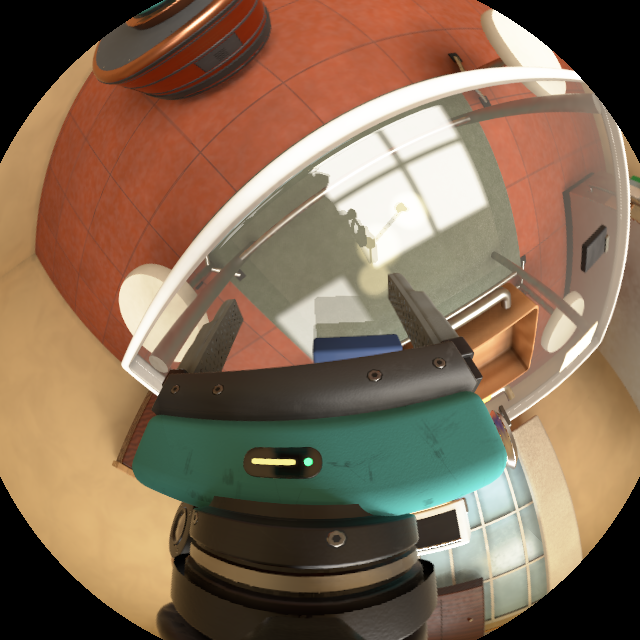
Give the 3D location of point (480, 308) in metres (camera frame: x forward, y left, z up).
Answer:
(0.151, -0.140, 0.010)

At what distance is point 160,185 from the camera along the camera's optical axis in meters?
0.67

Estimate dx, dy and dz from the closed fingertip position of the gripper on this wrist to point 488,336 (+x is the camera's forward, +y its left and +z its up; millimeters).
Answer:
(5, -164, -32)

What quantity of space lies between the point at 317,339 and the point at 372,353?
0.06 metres

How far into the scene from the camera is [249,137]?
601mm

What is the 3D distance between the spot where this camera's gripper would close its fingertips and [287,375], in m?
0.09

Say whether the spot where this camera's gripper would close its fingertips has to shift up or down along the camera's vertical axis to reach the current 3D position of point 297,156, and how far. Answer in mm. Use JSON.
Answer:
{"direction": "up", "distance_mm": 103}

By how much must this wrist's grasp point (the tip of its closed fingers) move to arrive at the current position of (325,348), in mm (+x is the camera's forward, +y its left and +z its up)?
(52, -12, -43)

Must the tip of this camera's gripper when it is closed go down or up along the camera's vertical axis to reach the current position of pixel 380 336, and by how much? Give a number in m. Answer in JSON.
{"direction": "down", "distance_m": 0.033}

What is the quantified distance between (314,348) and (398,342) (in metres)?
0.08

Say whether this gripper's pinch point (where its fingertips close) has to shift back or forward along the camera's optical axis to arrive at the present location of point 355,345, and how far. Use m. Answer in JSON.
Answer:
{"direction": "forward", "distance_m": 0.053}

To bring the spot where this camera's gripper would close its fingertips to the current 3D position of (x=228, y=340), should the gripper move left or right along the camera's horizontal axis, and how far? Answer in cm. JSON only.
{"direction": "left", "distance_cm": 5.3}

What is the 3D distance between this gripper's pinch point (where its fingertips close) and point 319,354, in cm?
7.1

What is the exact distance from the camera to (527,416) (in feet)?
4.40

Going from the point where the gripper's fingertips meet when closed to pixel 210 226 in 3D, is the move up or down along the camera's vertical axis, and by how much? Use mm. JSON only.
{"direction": "up", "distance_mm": 63}

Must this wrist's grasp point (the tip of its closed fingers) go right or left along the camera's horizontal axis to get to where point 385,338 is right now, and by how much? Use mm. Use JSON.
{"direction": "right", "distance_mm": 73}

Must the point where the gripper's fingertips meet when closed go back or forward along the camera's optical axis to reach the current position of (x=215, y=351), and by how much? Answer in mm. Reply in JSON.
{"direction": "back", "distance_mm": 37}

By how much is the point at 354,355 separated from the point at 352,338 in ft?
0.06

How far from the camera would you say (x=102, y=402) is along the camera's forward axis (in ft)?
3.49

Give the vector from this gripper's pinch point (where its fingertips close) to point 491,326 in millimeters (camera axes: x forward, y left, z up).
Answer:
(9, -171, -22)
